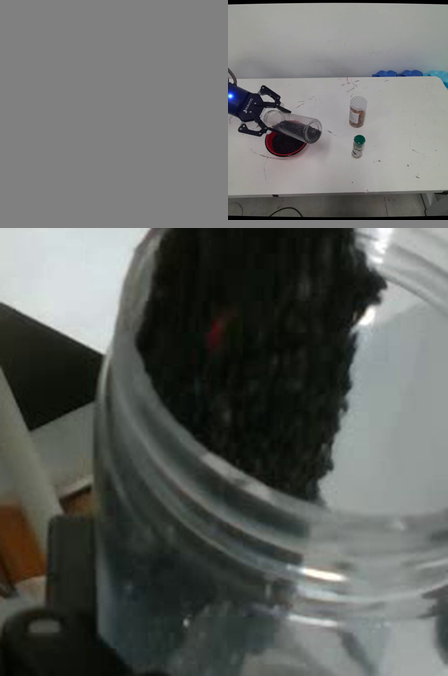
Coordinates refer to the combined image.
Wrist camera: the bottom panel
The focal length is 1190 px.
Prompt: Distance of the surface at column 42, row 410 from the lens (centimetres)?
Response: Around 164.3 cm

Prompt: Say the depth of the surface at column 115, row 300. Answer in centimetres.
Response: Around 63.9 cm

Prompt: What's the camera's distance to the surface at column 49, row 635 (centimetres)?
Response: Around 14.2 cm

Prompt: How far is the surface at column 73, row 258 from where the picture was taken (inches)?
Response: Around 22.2 in

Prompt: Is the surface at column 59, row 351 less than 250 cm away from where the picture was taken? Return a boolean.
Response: True

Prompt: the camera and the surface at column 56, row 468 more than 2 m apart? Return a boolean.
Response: False

